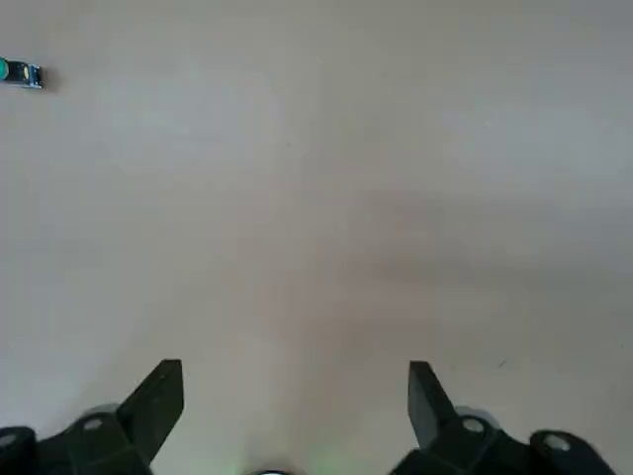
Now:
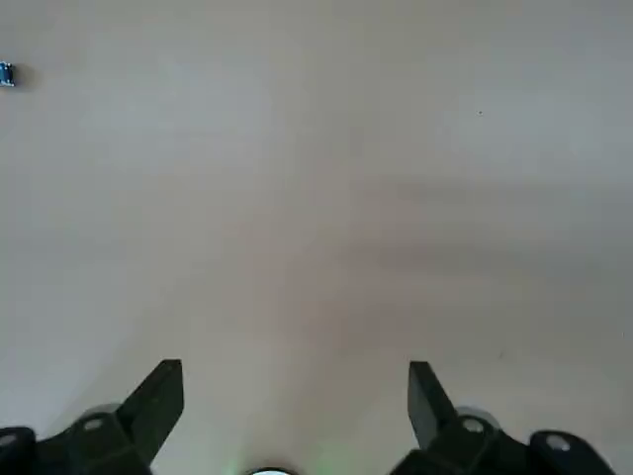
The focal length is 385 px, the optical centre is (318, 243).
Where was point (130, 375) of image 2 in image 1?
[135, 373]
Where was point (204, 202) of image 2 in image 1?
[216, 204]
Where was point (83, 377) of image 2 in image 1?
[88, 374]
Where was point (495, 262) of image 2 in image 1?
[495, 271]
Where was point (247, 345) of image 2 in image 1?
[253, 346]
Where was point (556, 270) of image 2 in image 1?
[553, 280]
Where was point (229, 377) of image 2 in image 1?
[234, 377]
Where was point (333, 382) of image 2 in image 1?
[335, 385]
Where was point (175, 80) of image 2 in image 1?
[194, 87]
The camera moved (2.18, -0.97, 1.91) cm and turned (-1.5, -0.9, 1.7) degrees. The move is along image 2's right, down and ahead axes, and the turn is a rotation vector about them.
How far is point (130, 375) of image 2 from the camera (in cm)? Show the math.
Match in image 1: (135, 373)
Lens distortion: small
Without the rotation = (135, 373) rotated by (1.5, 0.9, -1.7) degrees = (148, 366)
Shift in x = 148 - 130 = 18 px
Pixels from centre = 148 - 318 = -170 px
Depth = (focal length × move right - pixels from centre × move ahead) / shift = (385 × 2.18 - (-170) × 1.91) / 18 = (839.3 - (-324.7)) / 18 = 1164 / 18 = 64.7 cm
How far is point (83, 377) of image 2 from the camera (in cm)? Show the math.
Match in image 1: (88, 374)
Lens distortion: small
Without the rotation = (88, 374) rotated by (1.5, 0.9, -1.7) degrees = (102, 368)
Shift in x = 102 - 83 = 19 px
Pixels from centre = 102 - 318 = -216 px
Depth = (focal length × move right - pixels from centre × move ahead) / shift = (385 × 2.18 - (-216) × 1.91) / 19 = (839.3 - (-412.56)) / 19 = 1251.86 / 19 = 65.9 cm
